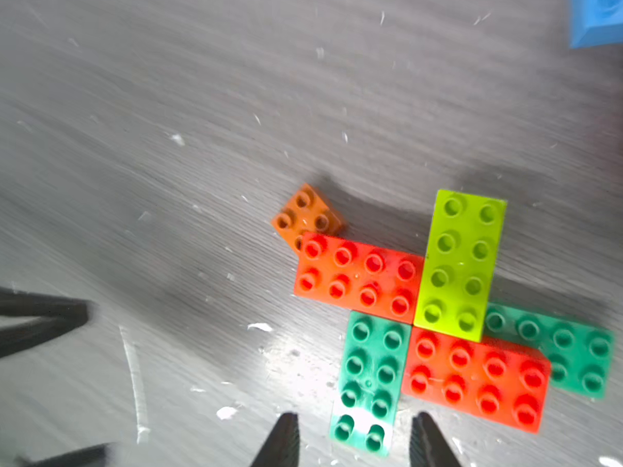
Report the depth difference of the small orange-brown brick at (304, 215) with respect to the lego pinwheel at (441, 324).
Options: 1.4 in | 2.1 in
2.1 in

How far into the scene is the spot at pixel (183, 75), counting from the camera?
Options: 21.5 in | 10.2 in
10.2 in

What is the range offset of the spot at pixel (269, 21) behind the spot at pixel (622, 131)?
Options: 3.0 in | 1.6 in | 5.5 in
3.0 in

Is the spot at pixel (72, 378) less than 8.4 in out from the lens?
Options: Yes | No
No

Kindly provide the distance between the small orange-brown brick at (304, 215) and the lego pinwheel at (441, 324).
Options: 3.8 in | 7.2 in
3.8 in

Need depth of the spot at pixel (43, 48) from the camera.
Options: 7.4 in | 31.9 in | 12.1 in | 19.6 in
12.1 in

